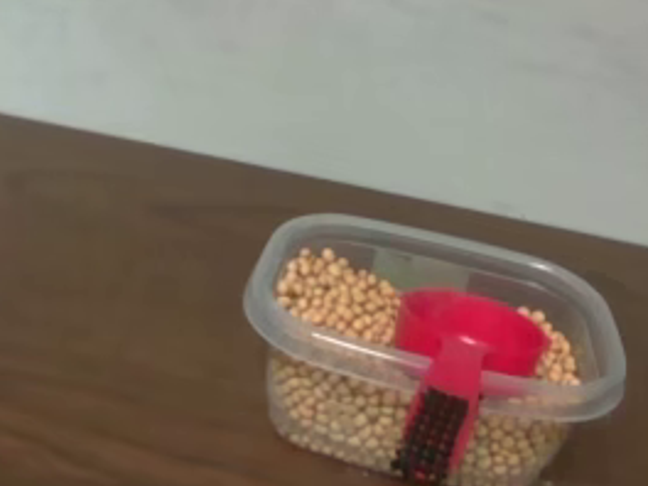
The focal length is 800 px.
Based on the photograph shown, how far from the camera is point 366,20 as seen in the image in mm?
569

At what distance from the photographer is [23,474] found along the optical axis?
12.11 inches

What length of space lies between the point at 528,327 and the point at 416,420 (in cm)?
10.5

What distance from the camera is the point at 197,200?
21.63 inches

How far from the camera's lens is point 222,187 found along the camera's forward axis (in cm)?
57.7

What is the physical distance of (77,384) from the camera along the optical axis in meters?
0.361

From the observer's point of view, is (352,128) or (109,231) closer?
(109,231)

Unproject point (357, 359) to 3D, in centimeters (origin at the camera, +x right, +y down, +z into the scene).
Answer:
(1.2, 4.4, 29.6)

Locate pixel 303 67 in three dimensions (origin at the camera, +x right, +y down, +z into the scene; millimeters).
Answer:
(-16, -126, 588)

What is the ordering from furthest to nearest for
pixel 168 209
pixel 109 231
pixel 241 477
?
pixel 168 209 → pixel 109 231 → pixel 241 477

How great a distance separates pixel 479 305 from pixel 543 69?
0.273m

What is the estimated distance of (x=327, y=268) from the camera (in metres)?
0.379

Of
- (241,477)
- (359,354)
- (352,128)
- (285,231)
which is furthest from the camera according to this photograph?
(352,128)

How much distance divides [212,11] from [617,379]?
15.44 inches

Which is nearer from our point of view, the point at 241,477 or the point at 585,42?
the point at 241,477

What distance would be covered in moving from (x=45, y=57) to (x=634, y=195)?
1.488ft

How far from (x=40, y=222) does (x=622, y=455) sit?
35.6cm

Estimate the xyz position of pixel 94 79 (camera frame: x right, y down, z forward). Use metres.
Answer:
(-0.173, -0.122, 0.607)

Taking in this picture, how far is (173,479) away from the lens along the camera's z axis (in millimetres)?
319

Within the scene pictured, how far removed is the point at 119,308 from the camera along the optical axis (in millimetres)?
422

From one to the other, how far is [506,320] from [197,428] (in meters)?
0.146

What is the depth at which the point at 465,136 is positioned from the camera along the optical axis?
59.9 cm

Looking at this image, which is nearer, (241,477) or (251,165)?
(241,477)
